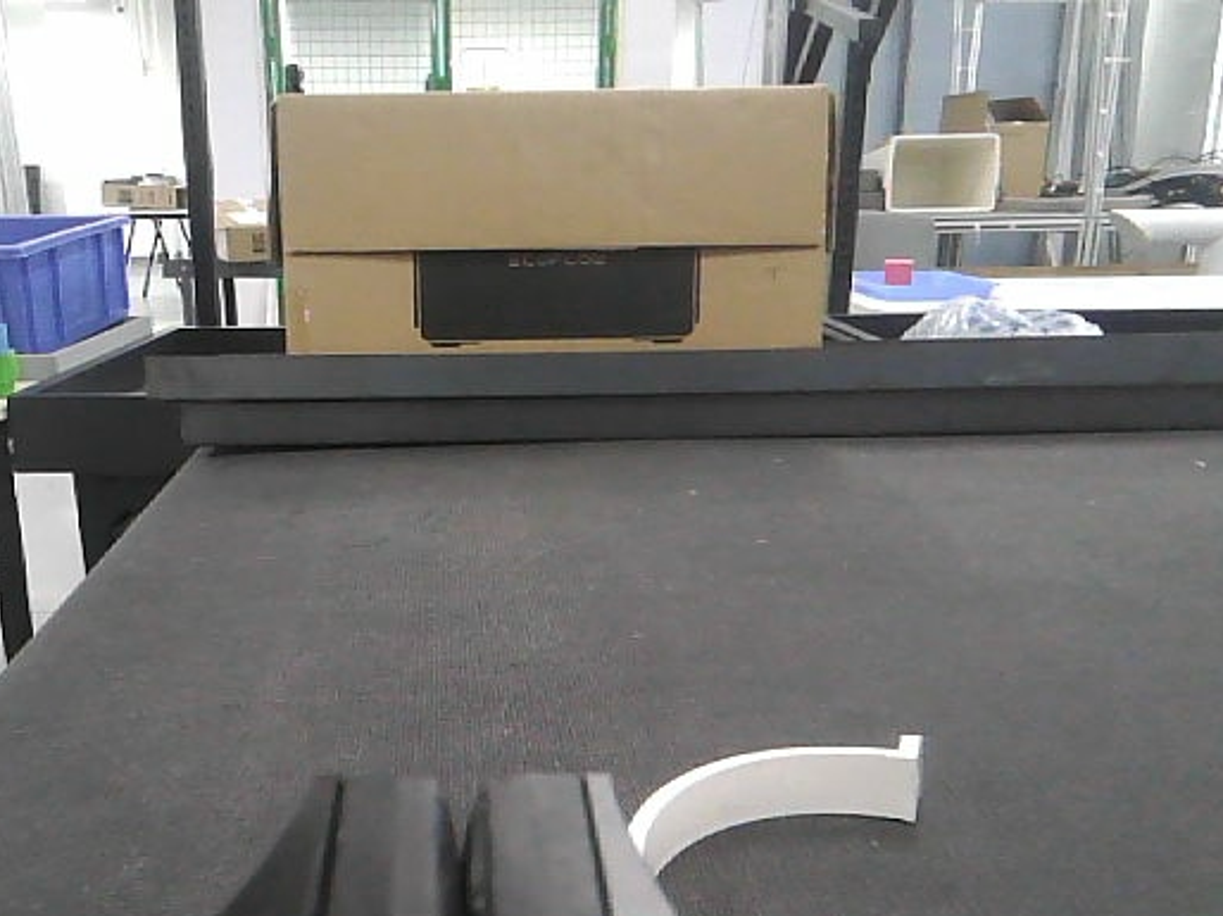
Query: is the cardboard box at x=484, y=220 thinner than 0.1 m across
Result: no
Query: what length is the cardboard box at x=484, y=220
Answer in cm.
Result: 46.1 cm
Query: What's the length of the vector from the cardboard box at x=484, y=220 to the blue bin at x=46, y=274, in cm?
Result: 86.6 cm
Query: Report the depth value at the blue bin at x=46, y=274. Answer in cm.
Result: 162.7 cm
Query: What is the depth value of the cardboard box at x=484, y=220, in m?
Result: 0.989 m
